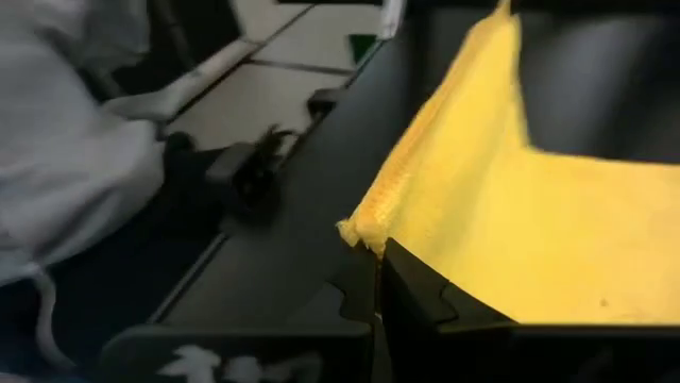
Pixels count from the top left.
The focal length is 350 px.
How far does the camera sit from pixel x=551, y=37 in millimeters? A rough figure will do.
399
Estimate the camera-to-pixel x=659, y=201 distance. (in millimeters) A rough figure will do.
236
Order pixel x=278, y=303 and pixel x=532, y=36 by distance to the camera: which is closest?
pixel x=278, y=303
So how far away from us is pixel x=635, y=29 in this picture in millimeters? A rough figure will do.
381
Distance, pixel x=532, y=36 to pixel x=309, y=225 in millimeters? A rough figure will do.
355
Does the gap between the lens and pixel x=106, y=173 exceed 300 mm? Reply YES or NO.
YES
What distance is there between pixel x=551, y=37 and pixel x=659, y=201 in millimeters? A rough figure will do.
250
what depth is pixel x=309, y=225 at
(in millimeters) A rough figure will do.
280
